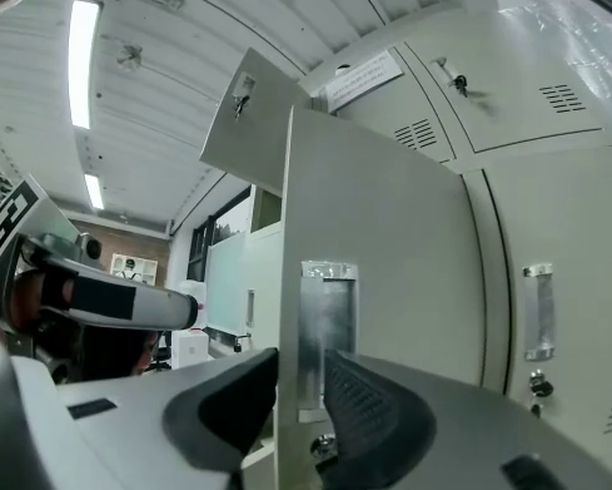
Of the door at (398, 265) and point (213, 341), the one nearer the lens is the door at (398, 265).
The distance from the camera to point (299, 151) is 0.13 m.
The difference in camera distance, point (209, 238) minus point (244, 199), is 0.62 m.
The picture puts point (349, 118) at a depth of 0.41 m.
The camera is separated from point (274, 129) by 0.38 m.
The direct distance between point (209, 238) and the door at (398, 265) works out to 3.46 m.
